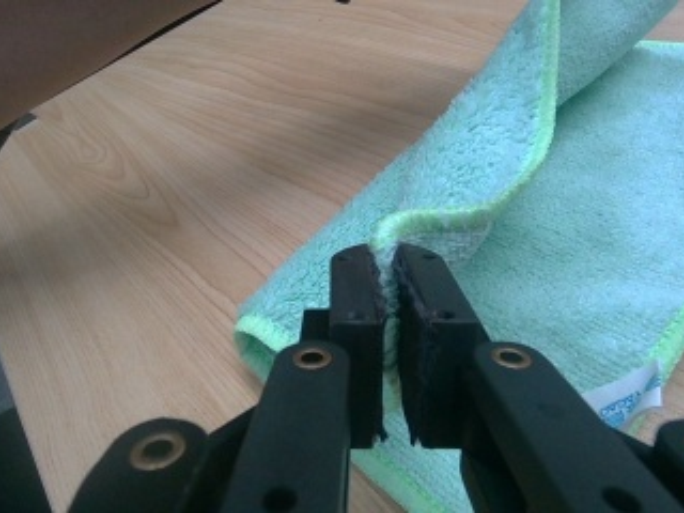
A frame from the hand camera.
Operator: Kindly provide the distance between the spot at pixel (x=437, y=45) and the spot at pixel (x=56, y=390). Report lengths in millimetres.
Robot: roughly 283 mm
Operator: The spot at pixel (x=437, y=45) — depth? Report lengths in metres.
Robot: roughly 0.299 m
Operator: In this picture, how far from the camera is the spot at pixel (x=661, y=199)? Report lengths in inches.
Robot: roughly 6.7 in
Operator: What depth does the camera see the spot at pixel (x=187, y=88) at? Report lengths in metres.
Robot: roughly 0.363 m
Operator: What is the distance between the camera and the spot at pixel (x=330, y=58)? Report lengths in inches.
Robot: roughly 13.0 in
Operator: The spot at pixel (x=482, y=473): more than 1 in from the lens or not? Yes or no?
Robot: yes
